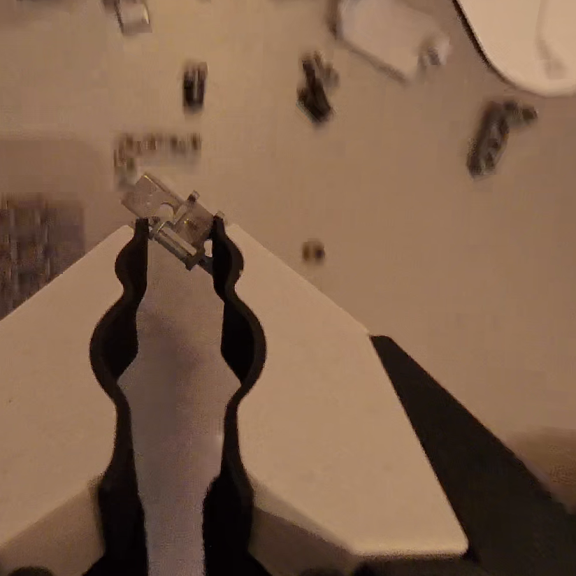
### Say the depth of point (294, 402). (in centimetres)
Maybe 8.4 centimetres.

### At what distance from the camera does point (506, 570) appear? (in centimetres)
Depth: 6.8 centimetres.

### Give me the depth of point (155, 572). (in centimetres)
About 19.2 centimetres.

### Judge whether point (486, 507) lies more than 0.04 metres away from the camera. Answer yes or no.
Yes

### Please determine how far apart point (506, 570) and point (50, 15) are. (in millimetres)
216 millimetres or so.

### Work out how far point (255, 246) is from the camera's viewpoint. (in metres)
About 0.120 metres.

